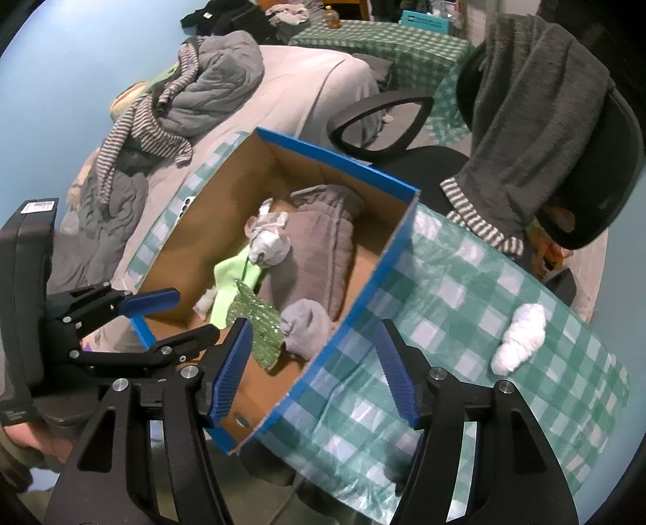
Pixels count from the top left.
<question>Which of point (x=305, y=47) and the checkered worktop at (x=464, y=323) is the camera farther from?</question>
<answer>point (x=305, y=47)</answer>
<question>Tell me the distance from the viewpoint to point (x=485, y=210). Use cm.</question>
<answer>47.0</answer>
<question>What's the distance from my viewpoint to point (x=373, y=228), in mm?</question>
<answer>315</answer>
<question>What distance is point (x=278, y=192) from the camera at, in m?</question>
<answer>0.379</answer>
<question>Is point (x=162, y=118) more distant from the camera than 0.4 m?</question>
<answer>Yep.</answer>
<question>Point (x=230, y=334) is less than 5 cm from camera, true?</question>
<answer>Nope.</answer>
